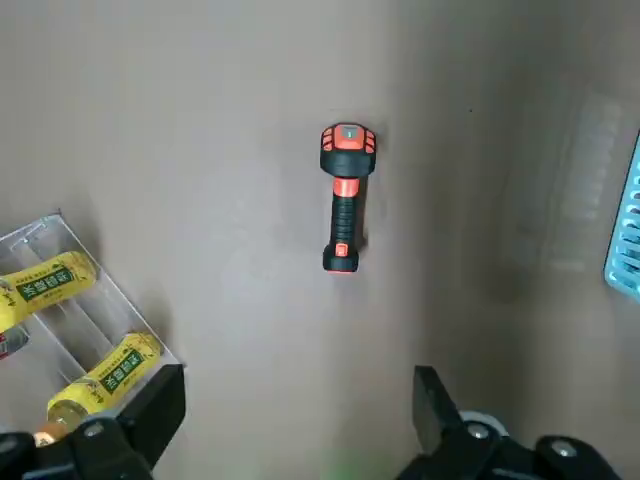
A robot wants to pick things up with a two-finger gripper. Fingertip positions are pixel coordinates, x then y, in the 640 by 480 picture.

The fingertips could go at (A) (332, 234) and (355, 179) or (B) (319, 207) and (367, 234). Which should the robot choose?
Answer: B

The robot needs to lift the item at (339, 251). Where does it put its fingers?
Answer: [[325, 198], [364, 199]]

